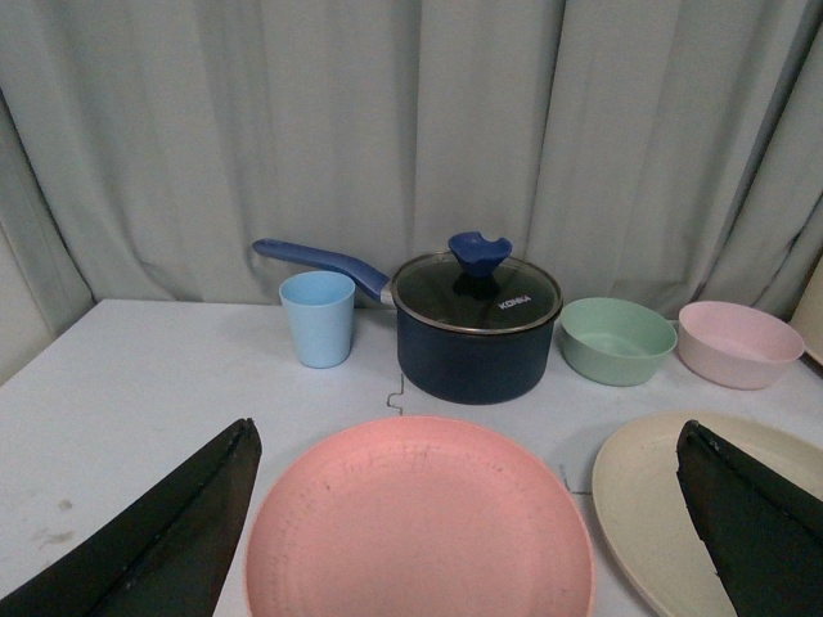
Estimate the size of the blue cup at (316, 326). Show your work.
Physical span: about 10.2 cm
Edge pixels: (316, 271), (316, 366)
Apparent span = 366 - 271 = 95 px
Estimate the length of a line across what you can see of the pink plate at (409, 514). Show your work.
Physical span: about 22.6 cm
Edge pixels: (256, 516), (580, 516)
Apparent span = 580 - 256 = 324 px
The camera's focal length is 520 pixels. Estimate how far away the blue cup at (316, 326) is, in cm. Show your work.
Distance from the camera = focal length * physical span / apparent span = 520 * 10.2 / 95 = 55.8 cm
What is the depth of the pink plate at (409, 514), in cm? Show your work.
Distance from the camera = focal length * physical span / apparent span = 520 * 22.6 / 324 = 36.3 cm
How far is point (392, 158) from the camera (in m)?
0.53
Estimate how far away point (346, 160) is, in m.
0.53
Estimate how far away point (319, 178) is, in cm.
53.9
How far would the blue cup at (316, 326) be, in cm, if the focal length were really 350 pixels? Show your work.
Distance from the camera = focal length * physical span / apparent span = 350 * 10.2 / 95 = 37.6 cm
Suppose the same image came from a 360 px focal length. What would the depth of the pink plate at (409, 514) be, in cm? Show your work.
Distance from the camera = focal length * physical span / apparent span = 360 * 22.6 / 324 = 25.1 cm
